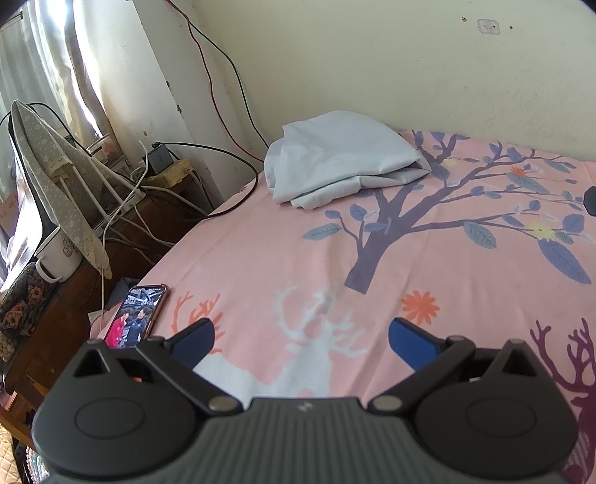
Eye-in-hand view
distance from camera to point [318, 408]:
63 mm.
distance from camera to point [250, 103]:
582 mm.
distance from camera to point [267, 283]:
274 mm.
distance from camera to point [310, 308]:
236 mm.
distance from camera to point [153, 156]:
521 mm.
distance from camera to point [432, 378]:
71 mm.
